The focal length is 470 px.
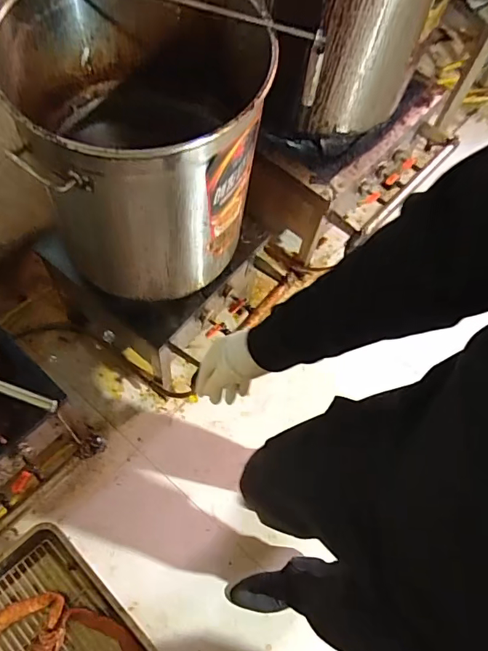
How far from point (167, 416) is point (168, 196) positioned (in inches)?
30.37

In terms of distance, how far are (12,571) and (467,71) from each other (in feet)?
6.792

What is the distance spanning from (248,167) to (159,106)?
11.32 inches

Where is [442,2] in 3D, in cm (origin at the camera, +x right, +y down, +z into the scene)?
(41.2, -66.6, 124.2)

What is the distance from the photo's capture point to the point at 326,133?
1.413 metres

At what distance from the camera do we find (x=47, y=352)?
1473mm

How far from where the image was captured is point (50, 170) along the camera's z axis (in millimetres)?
807

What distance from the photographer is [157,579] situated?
1171 millimetres

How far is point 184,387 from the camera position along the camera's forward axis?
4.700 ft

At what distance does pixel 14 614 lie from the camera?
0.778m

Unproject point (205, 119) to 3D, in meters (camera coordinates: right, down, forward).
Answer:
(-0.106, -0.424, 1.143)

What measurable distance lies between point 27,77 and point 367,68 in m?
0.781

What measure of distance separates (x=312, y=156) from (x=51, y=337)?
3.178ft

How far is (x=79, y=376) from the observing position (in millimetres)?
1455

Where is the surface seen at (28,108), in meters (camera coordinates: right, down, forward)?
(-0.464, -0.421, 1.027)

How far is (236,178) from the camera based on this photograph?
3.041ft

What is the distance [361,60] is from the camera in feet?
4.161
